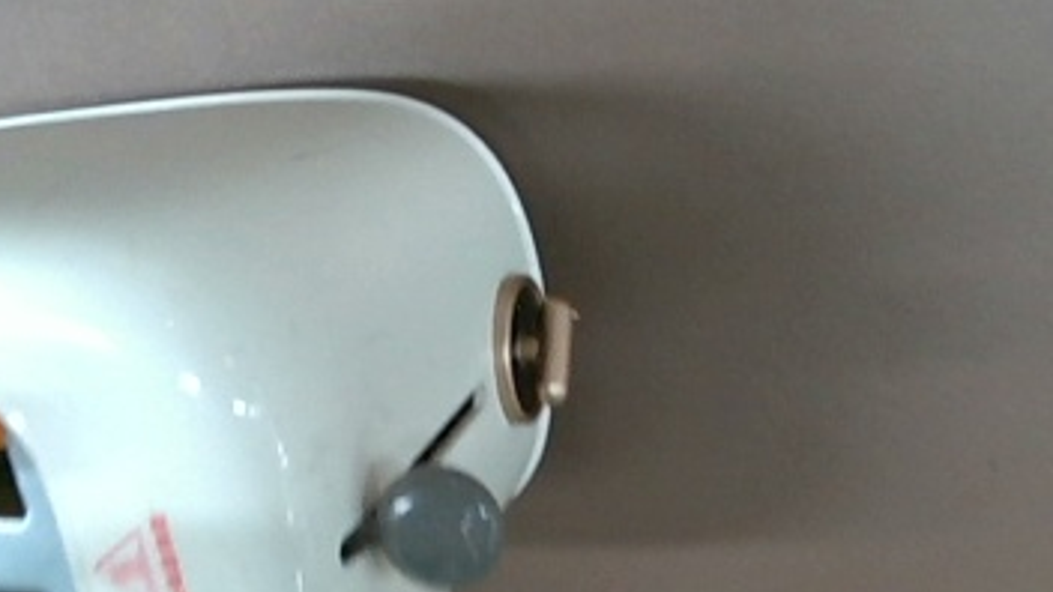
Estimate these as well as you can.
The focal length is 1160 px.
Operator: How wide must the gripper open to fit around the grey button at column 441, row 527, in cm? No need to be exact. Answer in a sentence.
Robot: The grey button at column 441, row 527 is approximately 2 cm in width.
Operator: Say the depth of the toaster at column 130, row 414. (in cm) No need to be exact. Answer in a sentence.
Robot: The toaster at column 130, row 414 lies at roughly 20 cm from the camera.
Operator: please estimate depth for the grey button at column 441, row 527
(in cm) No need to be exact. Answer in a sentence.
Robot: The distance between the lens and the grey button at column 441, row 527 is 21 cm.
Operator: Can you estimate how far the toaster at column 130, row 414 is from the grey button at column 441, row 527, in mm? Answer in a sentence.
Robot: The grey button at column 441, row 527 and the toaster at column 130, row 414 are 58 mm apart.
